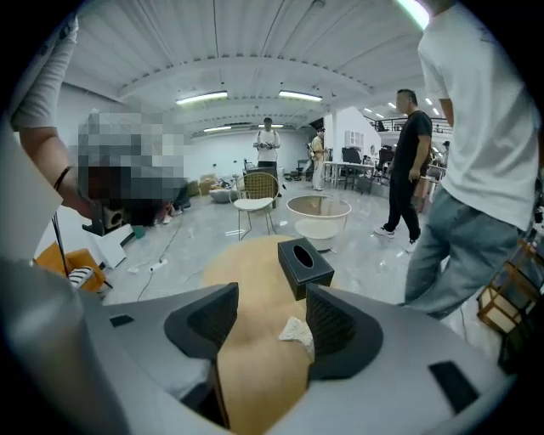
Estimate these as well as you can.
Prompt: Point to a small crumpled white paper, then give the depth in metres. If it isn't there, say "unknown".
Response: (297,330), 0.28 metres

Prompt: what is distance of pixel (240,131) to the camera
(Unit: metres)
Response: 4.88 metres.

